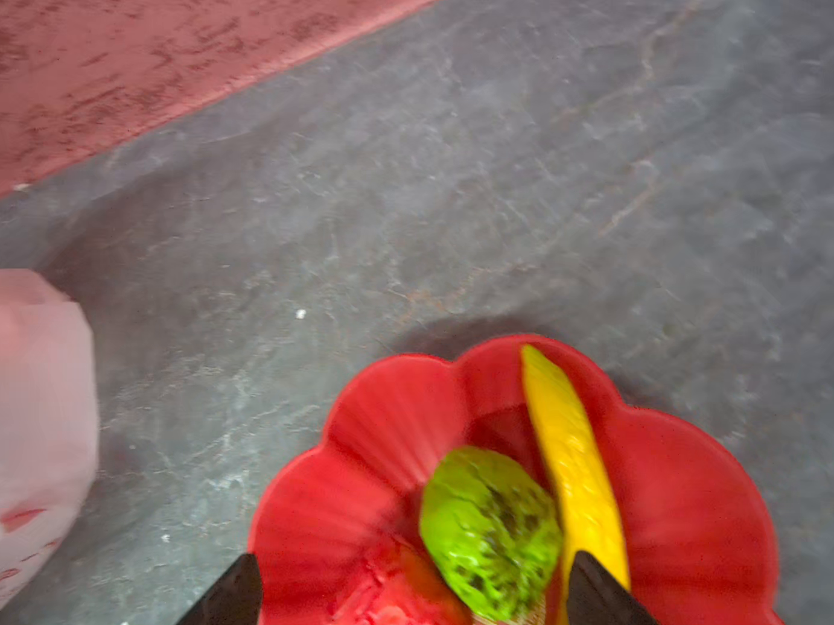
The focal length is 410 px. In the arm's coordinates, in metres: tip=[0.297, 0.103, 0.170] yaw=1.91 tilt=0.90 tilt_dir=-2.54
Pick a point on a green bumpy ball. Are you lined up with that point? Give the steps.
Green bumpy ball: pixel (489, 528)
Where the gripper would land if it went straight down: (467, 555)
Error right in the image: about 0.011 m
Error up in the image: about 0.010 m
Image right, in the arm's axes = (cos(yaw), sin(yaw)) = (cos(1.91), sin(1.91)) = (-0.333, 0.943)
Image up, in the arm's axes = (-sin(yaw), cos(yaw)) = (-0.943, -0.333)
Move = error right * image right + error up * image up = 0.011 * (-0.333, 0.943) + 0.010 * (-0.943, -0.333) = (-0.013, 0.007) m
New position = tip + move = (0.297, 0.103) + (-0.013, 0.007) = (0.284, 0.110) m
Distance to move = sqrt((-0.013)^2 + 0.007^2) = 0.015 m
Lined up (within 0.02 m)? 0.015 < 0.02, so yes
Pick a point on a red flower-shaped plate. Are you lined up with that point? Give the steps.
Red flower-shaped plate: pixel (416, 407)
Where the gripper would land if it went straight down: (467, 555)
Error right in the image: about -0.033 m
Error up in the image: about 0.073 m
Image right, in the arm's axes = (cos(yaw), sin(yaw)) = (cos(1.91), sin(1.91)) = (-0.333, 0.943)
Image up, in the arm's axes = (-sin(yaw), cos(yaw)) = (-0.943, -0.333)
Move = error right * image right + error up * image up = -0.033 * (-0.333, 0.943) + 0.073 * (-0.943, -0.333) = (-0.058, -0.055) m
New position = tip + move = (0.297, 0.103) + (-0.058, -0.055) = (0.239, 0.048) m
Distance to move = sqrt((-0.058)^2 + (-0.055)^2) = 0.080 m
Lined up (within 0.02 m)? 0.080 >= 0.02, so no
